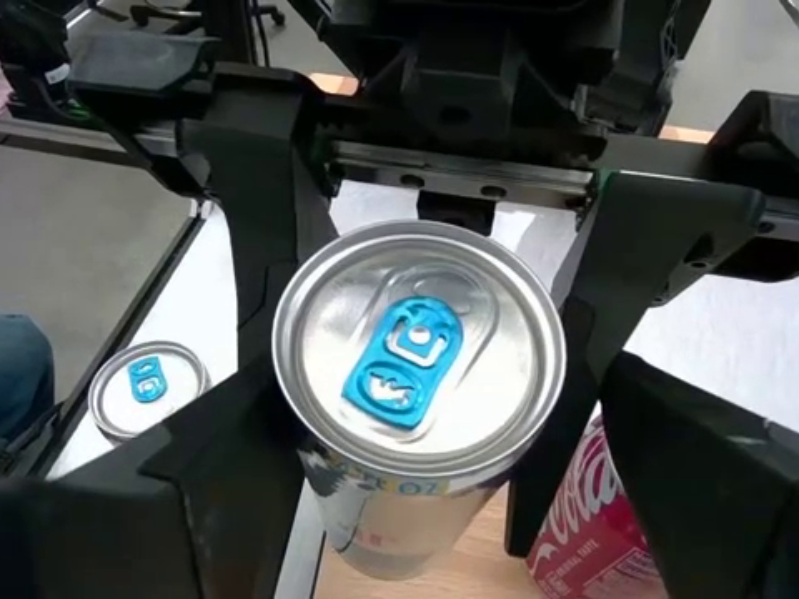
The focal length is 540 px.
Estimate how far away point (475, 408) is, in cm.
8.7
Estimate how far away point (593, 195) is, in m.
0.11
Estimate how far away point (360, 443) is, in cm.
8.3
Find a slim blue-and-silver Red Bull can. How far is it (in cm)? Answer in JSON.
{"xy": [418, 338], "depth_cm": 9.1}
